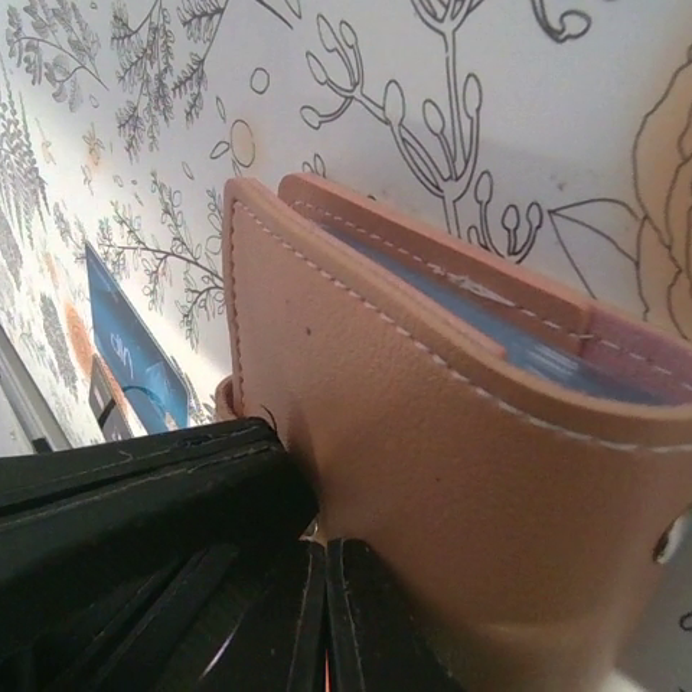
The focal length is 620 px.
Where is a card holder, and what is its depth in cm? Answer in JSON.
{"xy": [512, 469], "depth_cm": 5.9}
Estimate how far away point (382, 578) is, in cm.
7.7
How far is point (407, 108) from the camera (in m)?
0.08
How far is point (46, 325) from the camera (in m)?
0.36
